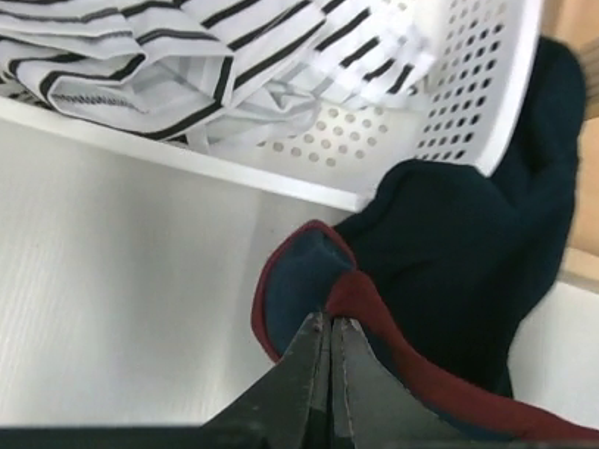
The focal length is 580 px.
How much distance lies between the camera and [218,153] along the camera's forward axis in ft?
1.17

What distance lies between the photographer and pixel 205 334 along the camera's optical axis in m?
0.35

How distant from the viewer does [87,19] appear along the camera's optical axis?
0.31 m

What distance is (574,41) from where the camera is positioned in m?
0.42

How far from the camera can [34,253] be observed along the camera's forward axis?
33.6 cm

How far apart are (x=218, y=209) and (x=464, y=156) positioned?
0.496ft

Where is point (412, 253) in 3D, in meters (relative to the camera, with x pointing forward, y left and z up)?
(0.285, -0.057, -0.015)

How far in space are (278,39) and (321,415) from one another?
0.31m

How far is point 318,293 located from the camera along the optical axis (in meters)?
0.15

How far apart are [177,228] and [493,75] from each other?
0.682ft

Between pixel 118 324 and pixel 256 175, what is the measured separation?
136 millimetres

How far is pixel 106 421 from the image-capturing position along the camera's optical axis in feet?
1.11

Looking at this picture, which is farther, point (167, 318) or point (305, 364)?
point (167, 318)

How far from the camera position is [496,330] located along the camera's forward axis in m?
0.29

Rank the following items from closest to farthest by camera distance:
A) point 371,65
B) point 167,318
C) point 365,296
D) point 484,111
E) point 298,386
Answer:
point 298,386
point 365,296
point 484,111
point 167,318
point 371,65

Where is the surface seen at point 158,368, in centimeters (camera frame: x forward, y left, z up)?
(34.8, 8.5, -8.7)

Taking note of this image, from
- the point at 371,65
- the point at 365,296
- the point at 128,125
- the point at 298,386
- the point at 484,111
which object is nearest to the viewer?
the point at 298,386

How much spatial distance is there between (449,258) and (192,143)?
16.2 centimetres

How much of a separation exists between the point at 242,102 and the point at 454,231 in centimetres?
14.6

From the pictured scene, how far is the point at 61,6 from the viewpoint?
0.997ft

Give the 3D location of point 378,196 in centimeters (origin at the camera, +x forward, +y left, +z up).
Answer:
(28.6, -4.0, 1.4)

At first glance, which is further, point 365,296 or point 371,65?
point 371,65

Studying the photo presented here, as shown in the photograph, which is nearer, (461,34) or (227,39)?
(227,39)
